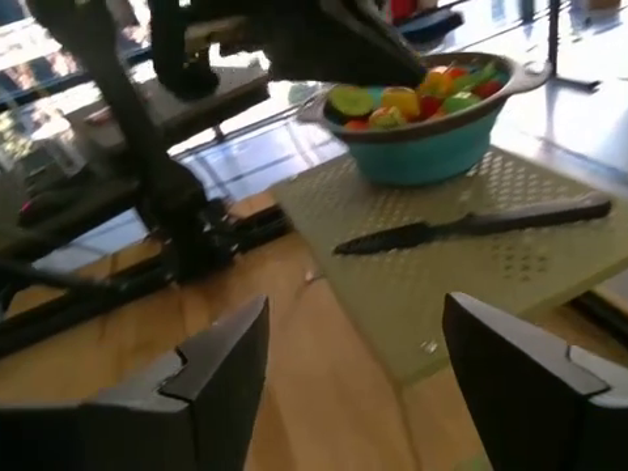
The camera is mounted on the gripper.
**Question:** Can you tell me the distance from the gripper's fingers to the round blue bowl at (x=436, y=141), in inches? A rough figure will do. Just the number.
**Answer:** 11

**Question:** Measure the gap from the fingertips to the black-handled knife at (x=471, y=225). [inches] A rough figure will do. Just the number.
**Answer:** 10

